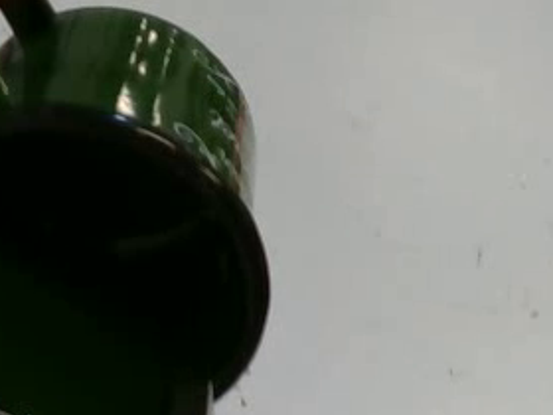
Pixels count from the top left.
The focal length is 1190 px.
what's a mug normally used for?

It's normally used for drinking hot drinks like coffee or tea.

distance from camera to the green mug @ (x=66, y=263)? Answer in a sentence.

Judging by eye, the green mug @ (x=66, y=263) is 33 cm from the camera.

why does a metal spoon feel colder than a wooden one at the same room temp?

Metal conducts heat away from your hand faster than wood does.

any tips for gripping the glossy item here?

Grip it gently but firmly, since the smooth surface could slip and it might chip if dropped.

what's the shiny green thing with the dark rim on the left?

It looks like a mug with pale markings on its side.

